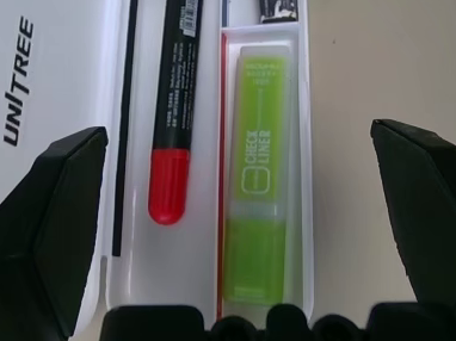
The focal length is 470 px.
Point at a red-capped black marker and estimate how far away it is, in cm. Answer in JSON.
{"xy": [174, 110], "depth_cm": 21.4}
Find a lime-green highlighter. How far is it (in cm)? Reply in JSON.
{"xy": [257, 202], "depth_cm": 19.8}
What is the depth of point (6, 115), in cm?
18.5
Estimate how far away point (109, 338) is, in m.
0.062
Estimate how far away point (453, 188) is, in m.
0.083
